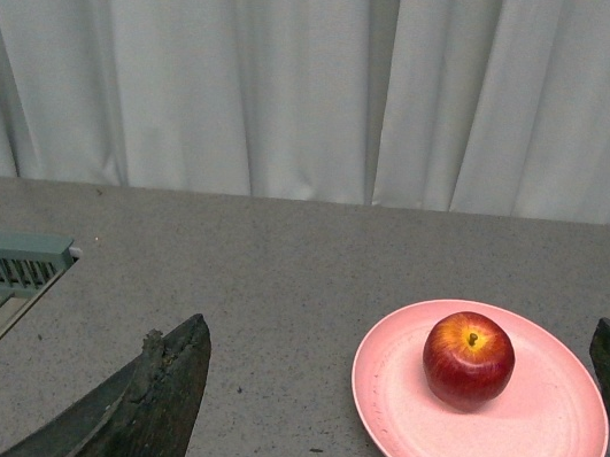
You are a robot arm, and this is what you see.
Where would you grab the glossy dark-red apple, its right or left side, to pull it out toward the nearest side edge of the image? Right
A crop window starts centred on the image; to move it farther from the glossy dark-red apple, should it slide left or right? Left
